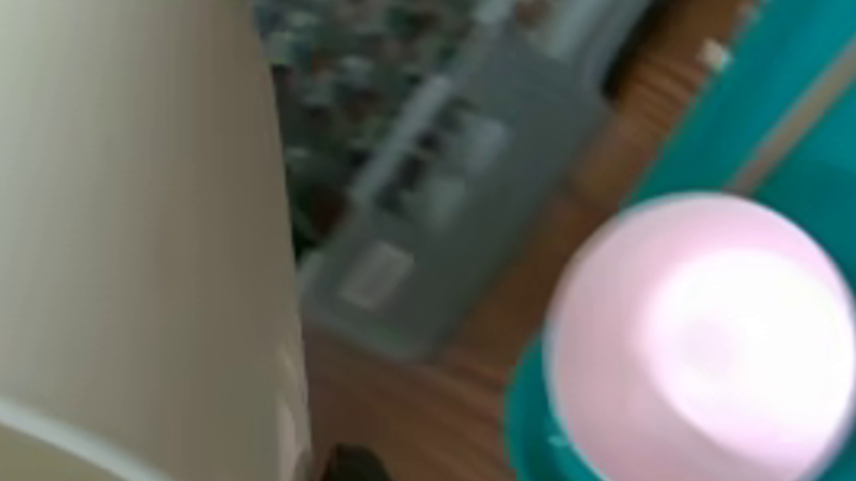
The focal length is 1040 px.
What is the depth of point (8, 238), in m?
0.075
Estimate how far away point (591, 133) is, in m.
0.503
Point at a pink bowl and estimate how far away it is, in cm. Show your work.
Pixel: (706, 341)
Edge pixels: (590, 242), (819, 471)
Span in the image = √((819 - 590)² + (471 - 242)²) = 324 px
True span ≈ 11.7 cm
Depth = focal length · true span / span in the image = 1040 · 11.7 / 324 = 37.6 cm
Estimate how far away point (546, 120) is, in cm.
48.5
